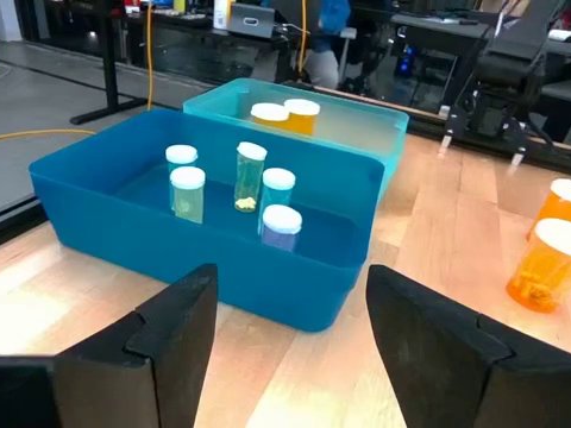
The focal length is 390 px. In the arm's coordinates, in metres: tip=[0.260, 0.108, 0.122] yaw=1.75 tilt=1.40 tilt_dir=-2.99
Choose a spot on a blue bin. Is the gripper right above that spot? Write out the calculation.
Blue bin: at (293, 295)
Spot straight below the gripper: below the image
Error right in the image ≈ 0.027 m
Error up in the image ≈ 0.109 m
Image right, in the arm's axes = (cos(yaw), sin(yaw)) = (cos(1.75), sin(1.75)) = (-0.178, 0.984)
Image up, in the arm's axes = (-sin(yaw), cos(yaw)) = (-0.984, -0.178)
Move = error right · image right + error up · image up = 0.027 · (-0.178, 0.984) + 0.109 · (-0.984, -0.178) = (-0.112, 0.007) m
Target = tip + move = (0.260, 0.108) + (-0.112, 0.007) = (0.148, 0.115) m
Distance to move = √((-0.112)² + 0.007²) = 0.112 m
Lined up (within 0.02 m)? 0.112 ≥ 0.02, so no
